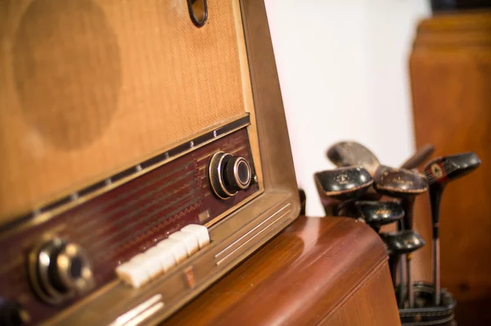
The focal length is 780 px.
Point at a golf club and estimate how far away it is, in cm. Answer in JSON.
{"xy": [436, 189], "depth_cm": 146.1}
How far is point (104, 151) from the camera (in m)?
1.077
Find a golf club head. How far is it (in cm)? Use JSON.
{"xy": [451, 167], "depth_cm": 140.3}
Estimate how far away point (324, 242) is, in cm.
124.6
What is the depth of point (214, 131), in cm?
122.3
